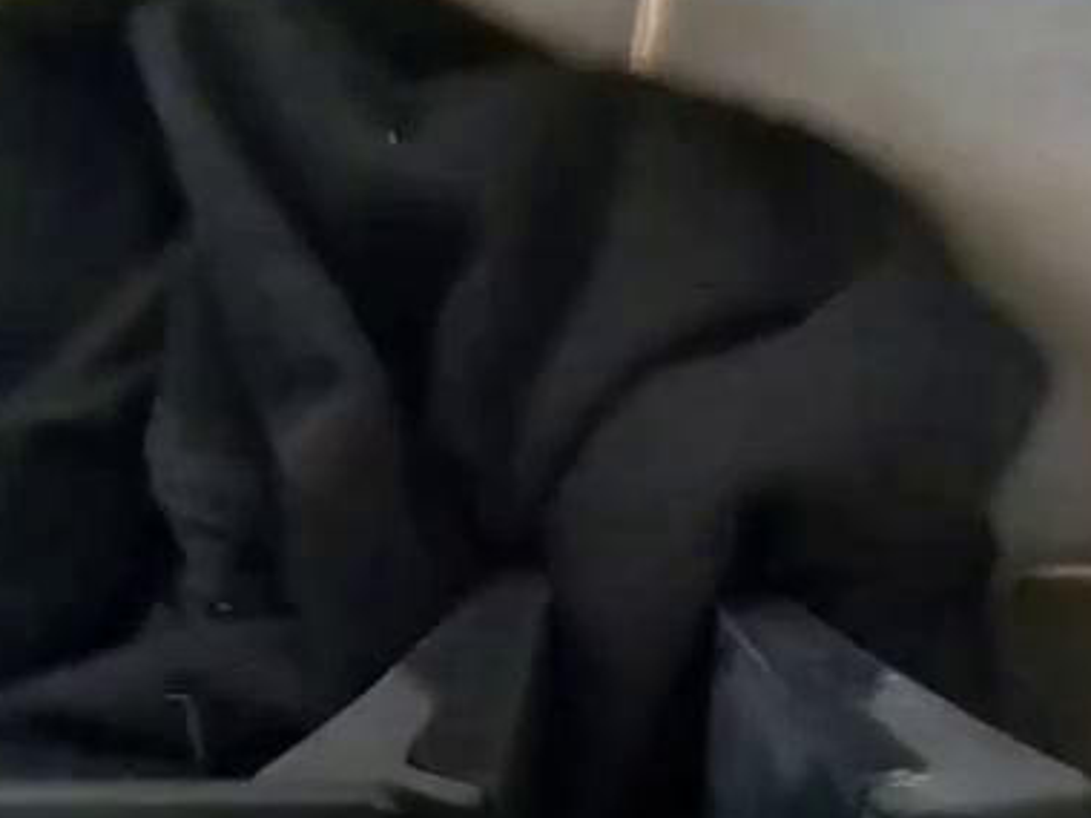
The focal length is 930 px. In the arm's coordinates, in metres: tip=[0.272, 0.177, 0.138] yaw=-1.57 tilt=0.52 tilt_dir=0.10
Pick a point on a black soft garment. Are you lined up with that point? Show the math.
Black soft garment: at (590, 345)
Where the gripper would land: (624, 600)
Gap right in the picture ≈ -0.003 m
Gap up in the picture ≈ 0.027 m
Picture right, in the arm's axes = (cos(yaw), sin(yaw)) = (cos(-1.57), sin(-1.57)) = (0.001, -1.000)
Picture up, in the arm's axes = (-sin(yaw), cos(yaw)) = (1.000, 0.001)
Move = gap right × picture right + gap up × picture up = -0.003 × (0.001, -1.000) + 0.027 × (1.000, 0.001) = (0.027, 0.003) m
Target = tip + move = (0.272, 0.177) + (0.027, 0.003) = (0.299, 0.180) m
Distance to move = √(0.027² + 0.003²) = 0.027 m
Lined up (within 0.02 m)? 0.027 ≥ 0.02, so no
